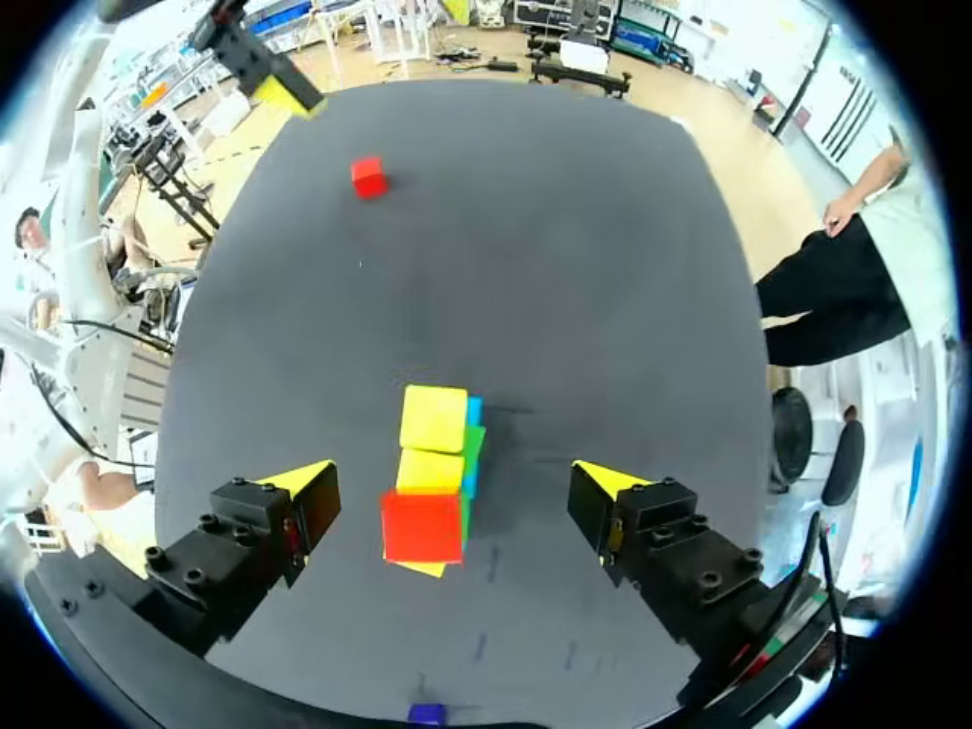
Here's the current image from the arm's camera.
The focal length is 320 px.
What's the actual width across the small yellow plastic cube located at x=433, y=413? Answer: 31 mm
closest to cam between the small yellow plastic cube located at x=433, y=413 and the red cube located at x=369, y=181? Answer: The small yellow plastic cube
